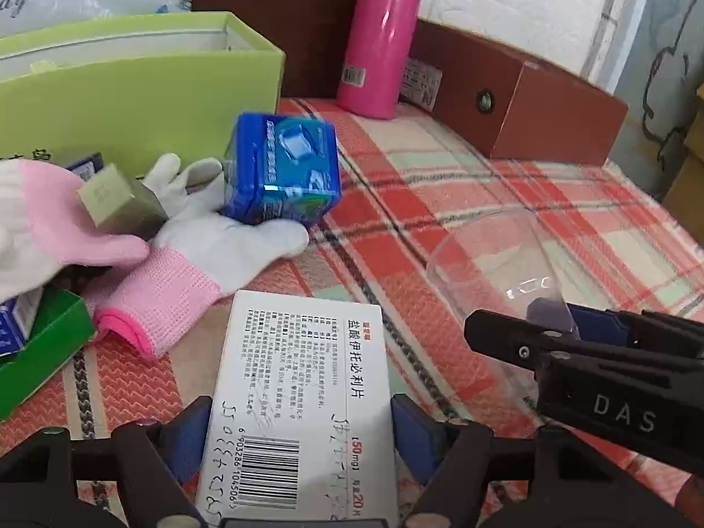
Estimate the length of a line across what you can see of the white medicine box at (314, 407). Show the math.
Actual size ≈ 6.1 cm
Endpoints: (211, 408), (390, 407)
Apparent size = √((390 − 211)² + (408 − 407)²) = 179 px
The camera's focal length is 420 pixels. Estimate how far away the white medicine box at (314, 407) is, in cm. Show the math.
Depth = focal length × actual size ÷ apparent size = 420 × 6.1 ÷ 179 = 14.3 cm
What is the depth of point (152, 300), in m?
0.17
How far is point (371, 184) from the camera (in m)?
0.32
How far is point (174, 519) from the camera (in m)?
0.06
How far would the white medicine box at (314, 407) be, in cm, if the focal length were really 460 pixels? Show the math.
Depth = focal length × actual size ÷ apparent size = 460 × 6.1 ÷ 179 = 15.7 cm
